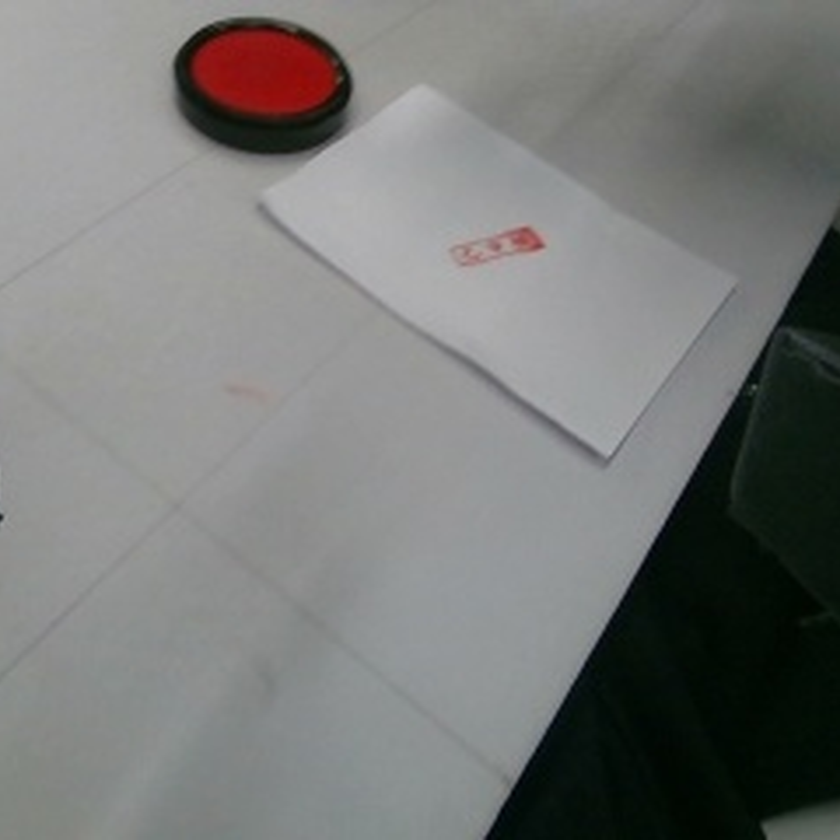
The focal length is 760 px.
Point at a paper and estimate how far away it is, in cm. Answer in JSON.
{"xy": [488, 250], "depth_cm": 26.9}
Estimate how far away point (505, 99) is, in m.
0.320
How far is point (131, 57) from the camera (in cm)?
30.4
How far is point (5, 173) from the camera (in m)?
0.261
